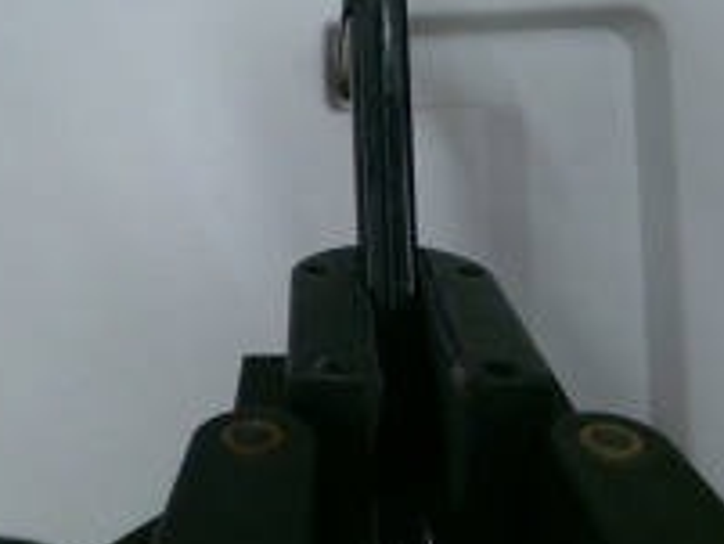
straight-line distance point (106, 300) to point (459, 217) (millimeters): 66
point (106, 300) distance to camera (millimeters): 141
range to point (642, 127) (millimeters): 141
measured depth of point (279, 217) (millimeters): 137
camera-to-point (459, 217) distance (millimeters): 140
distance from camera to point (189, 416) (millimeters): 138
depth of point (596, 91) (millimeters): 141
